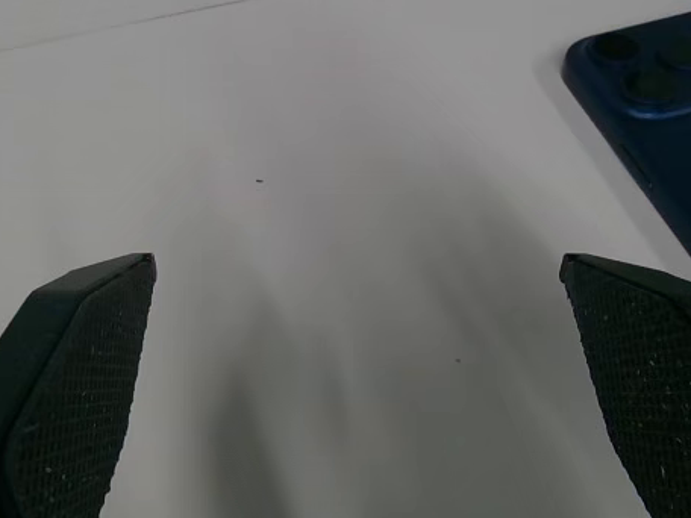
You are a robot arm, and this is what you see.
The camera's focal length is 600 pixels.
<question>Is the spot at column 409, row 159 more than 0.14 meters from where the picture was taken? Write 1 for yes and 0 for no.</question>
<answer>1</answer>
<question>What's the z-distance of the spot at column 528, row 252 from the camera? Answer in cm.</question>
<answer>Around 16.5 centimeters</answer>
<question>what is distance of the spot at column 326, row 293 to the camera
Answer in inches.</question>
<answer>Around 6.5 inches</answer>
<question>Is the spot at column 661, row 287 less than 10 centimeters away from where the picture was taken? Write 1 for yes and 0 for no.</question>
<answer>1</answer>
